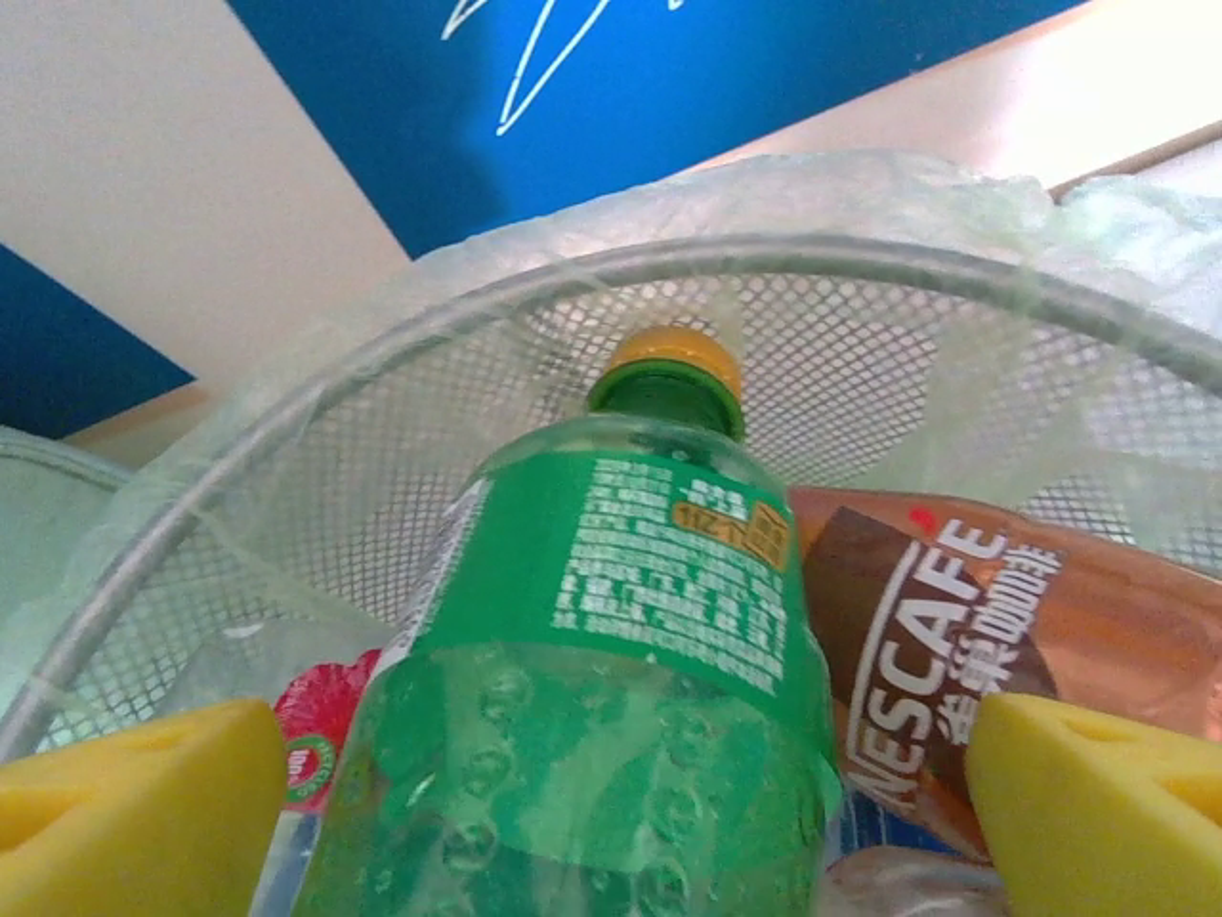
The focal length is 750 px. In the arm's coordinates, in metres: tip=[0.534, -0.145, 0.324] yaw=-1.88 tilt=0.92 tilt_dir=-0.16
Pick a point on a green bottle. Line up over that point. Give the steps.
Green bottle: at (631, 648)
Spot straight below the gripper: (624, 737)
Offset right in the image ≈ 0.004 m
Offset up in the image ≈ 0.008 m
Image right, in the arm's axes = (cos(yaw), sin(yaw)) = (cos(-1.88), sin(-1.88)) = (-0.304, -0.953)
Image up, in the arm's axes = (-sin(yaw), cos(yaw)) = (0.953, -0.304)
Move = offset right · image right + offset up · image up = 0.004 · (-0.304, -0.953) + 0.008 · (0.953, -0.304) = (0.006, -0.006) m
Target = tip + move = (0.534, -0.145) + (0.006, -0.006) = (0.540, -0.151) m
Distance to move = √(0.006² + (-0.006)²) = 0.008 m
Lined up to begin with (within 0.02 m)? 0.008 < 0.02, so yes
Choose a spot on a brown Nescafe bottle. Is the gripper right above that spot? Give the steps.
Brown Nescafe bottle: at (974, 631)
Spot straight below the gripper: (624, 737)
Offset right in the image ≈ 0.047 m
Offset up in the image ≈ 0.014 m
Image right, in the arm's axes = (cos(yaw), sin(yaw)) = (cos(-1.88), sin(-1.88)) = (-0.304, -0.953)
Image up, in the arm's axes = (-sin(yaw), cos(yaw)) = (0.953, -0.304)
Move = offset right · image right + offset up · image up = 0.047 · (-0.304, -0.953) + 0.014 · (0.953, -0.304) = (-0.001, -0.049) m
Target = tip + move = (0.534, -0.145) + (-0.001, -0.049) = (0.533, -0.194) m
Distance to move = √((-0.001)² + (-0.049)²) = 0.049 m
Lined up (within 0.02 m)? 0.049 ≥ 0.02, so no
